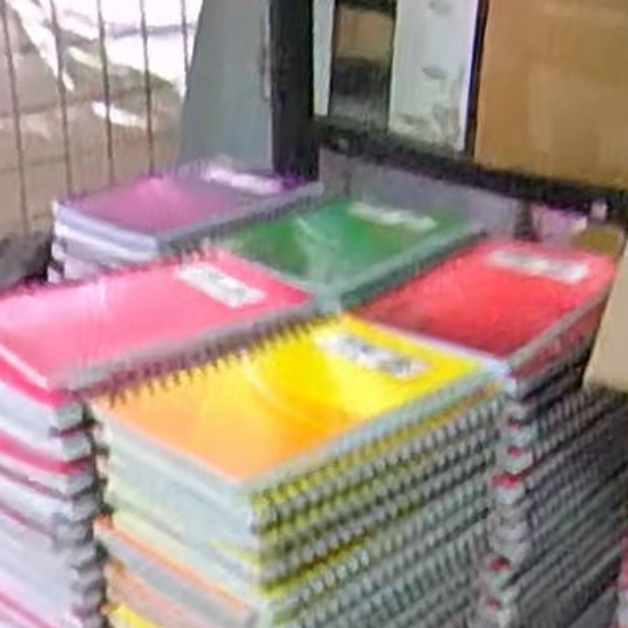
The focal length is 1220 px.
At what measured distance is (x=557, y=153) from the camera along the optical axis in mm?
1201

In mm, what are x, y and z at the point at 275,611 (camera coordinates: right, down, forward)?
(-13, 101, 409)

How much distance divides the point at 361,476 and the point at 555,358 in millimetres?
129

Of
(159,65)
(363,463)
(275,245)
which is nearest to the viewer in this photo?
(363,463)

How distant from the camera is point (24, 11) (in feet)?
4.40

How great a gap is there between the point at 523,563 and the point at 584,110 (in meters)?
0.70

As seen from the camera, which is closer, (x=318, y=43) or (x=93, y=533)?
(x=93, y=533)

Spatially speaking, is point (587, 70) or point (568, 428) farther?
point (587, 70)

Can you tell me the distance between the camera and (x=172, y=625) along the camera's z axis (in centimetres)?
45.0

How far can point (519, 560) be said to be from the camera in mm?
535

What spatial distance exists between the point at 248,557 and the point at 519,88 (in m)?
0.88

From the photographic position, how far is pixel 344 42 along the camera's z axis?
1.34 metres

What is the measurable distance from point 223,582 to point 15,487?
11.2 cm

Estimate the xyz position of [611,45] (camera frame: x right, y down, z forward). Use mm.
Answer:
(269, -242, 1109)

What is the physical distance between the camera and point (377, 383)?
473mm

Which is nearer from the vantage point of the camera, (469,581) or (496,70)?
(469,581)

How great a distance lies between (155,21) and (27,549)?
99.9cm

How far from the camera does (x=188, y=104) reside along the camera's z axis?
1.44 meters

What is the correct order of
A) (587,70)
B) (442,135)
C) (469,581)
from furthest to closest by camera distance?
1. (442,135)
2. (587,70)
3. (469,581)

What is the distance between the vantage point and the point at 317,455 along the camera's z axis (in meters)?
0.42

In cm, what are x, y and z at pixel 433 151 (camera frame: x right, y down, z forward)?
(12.7, -17.1, 130.5)

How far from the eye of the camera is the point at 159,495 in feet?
1.42

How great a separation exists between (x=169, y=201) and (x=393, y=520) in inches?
13.03
